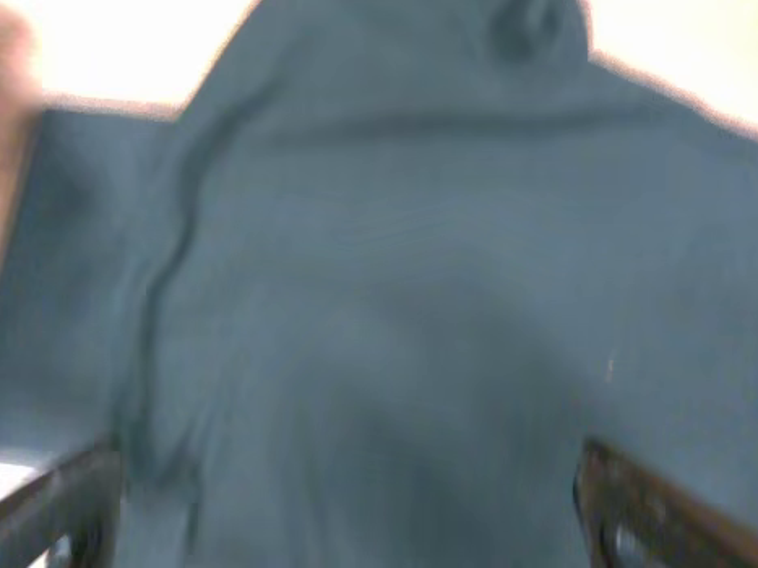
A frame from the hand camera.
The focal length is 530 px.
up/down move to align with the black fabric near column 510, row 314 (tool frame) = 0.08m down
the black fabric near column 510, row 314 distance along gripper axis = 0.20m
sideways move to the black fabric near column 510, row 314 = 0.09m right
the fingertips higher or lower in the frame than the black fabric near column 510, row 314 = lower
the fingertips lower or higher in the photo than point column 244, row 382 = lower
